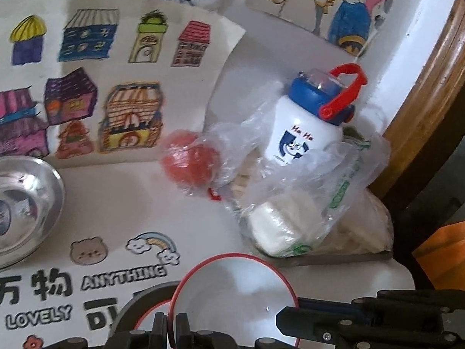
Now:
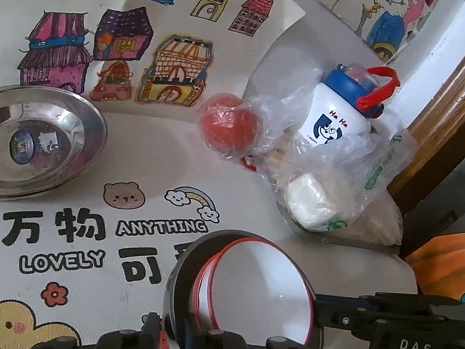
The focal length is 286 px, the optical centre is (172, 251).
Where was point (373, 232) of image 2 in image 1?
[356, 242]
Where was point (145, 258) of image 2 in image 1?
[106, 308]
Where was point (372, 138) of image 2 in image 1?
[339, 149]
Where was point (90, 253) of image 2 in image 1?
[59, 308]
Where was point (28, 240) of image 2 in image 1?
[11, 301]
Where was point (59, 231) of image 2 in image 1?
[35, 291]
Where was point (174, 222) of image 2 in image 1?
[134, 270]
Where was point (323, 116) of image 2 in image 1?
[286, 132]
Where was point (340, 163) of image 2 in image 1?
[304, 182]
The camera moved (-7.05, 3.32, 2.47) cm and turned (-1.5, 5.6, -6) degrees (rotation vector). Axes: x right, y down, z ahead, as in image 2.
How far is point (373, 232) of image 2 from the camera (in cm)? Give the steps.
In image 1: (356, 242)
Lens distortion: too large to triangulate
Depth by eye ~ 34.3 cm
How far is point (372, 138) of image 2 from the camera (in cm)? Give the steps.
In image 1: (339, 149)
Lens distortion: too large to triangulate
Depth by eye ~ 27.1 cm
